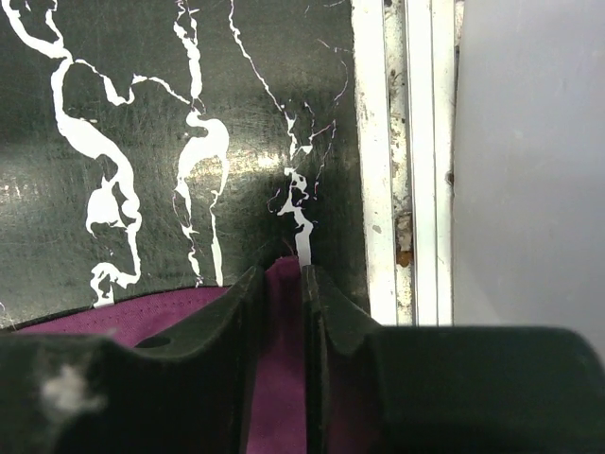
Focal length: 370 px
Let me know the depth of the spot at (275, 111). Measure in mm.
139 millimeters.
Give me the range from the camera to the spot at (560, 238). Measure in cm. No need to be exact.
12 centimeters.
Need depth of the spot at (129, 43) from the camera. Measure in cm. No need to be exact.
13 centimeters.
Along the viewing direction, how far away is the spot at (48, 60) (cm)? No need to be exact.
13 centimeters.
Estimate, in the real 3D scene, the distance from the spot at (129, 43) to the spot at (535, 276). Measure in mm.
166 millimeters.
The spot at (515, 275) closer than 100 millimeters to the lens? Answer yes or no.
No.
